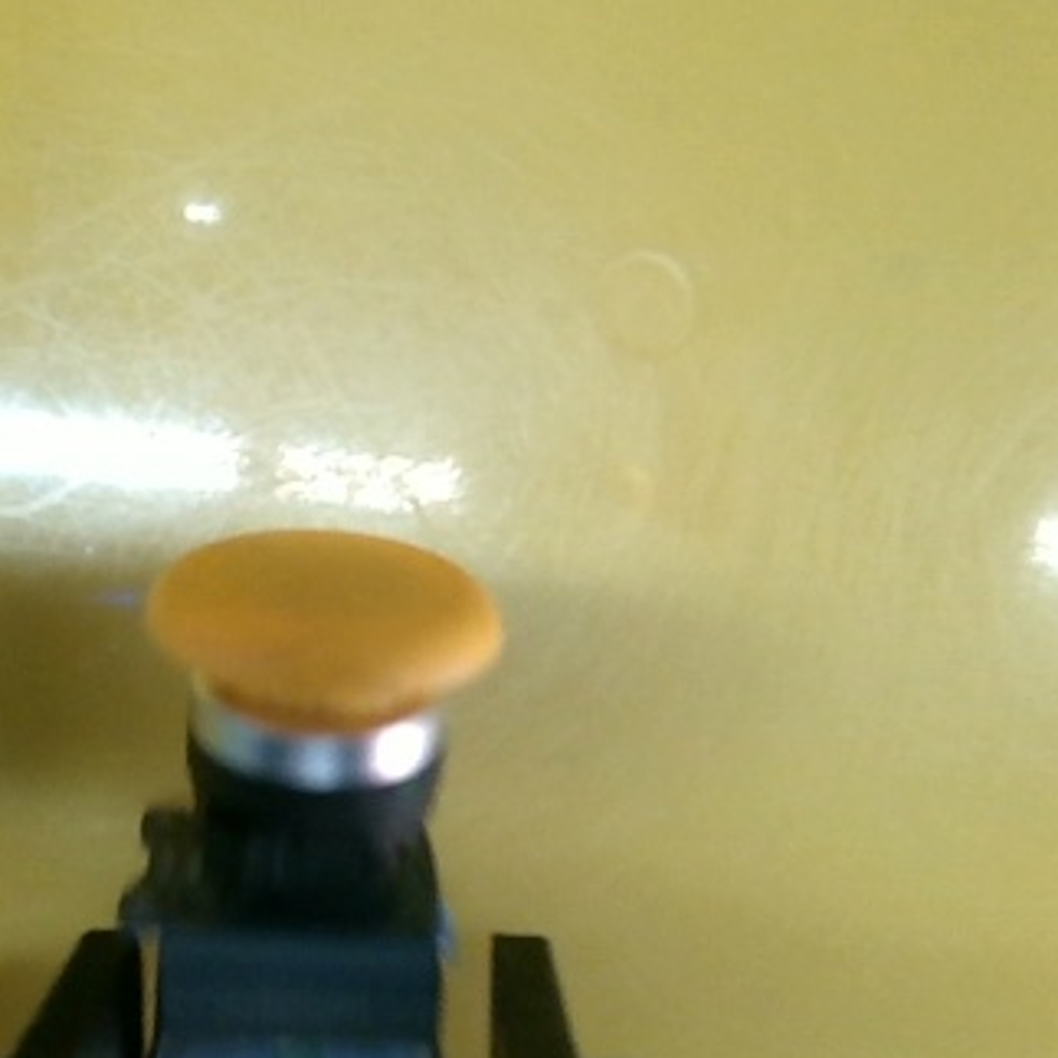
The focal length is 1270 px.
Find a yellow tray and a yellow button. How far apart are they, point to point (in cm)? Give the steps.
Yellow tray: pixel (830, 217), depth: about 20.0 cm
Yellow button: pixel (312, 627), depth: about 13.5 cm
Difference across the image: about 9.8 cm
Depth difference = 20.0 - 13.5 = 6.5 cm
Straight-line distance = sqrt(difference across the image^2 + depth difference^2) = sqrt(9.8^2 + 6.5^2) = 11.8 cm
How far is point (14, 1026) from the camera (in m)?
0.177
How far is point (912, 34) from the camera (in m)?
0.202
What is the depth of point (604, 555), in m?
0.193
